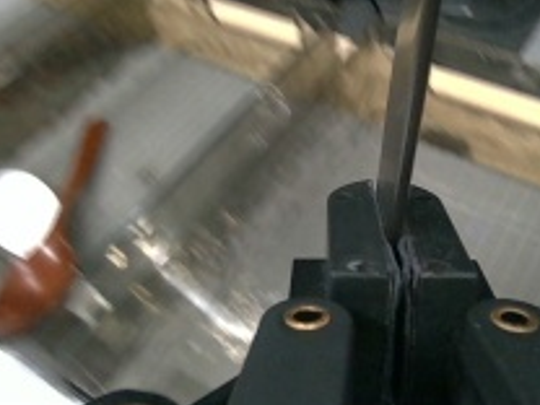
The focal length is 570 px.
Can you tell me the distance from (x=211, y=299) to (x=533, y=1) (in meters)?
1.548

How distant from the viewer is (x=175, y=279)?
12.25 inches

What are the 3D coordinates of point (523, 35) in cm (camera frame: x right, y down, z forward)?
(67.5, -44.7, 143.4)

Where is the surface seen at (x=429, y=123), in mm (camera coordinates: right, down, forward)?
(106, -53, 366)

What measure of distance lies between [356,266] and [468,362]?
0.019 meters

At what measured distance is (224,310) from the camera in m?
0.314

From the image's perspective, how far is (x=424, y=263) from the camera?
77mm

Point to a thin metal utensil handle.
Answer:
(416,29)

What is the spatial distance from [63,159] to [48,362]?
0.179 meters

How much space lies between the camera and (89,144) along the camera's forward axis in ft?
1.316

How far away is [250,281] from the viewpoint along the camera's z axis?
32.1cm

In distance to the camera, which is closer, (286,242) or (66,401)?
(66,401)

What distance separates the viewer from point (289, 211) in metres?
0.347

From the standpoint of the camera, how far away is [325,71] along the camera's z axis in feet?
1.141

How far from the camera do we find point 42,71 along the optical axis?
0.387m

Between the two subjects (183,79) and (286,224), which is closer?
(286,224)

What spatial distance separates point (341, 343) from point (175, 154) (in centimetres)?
33.8
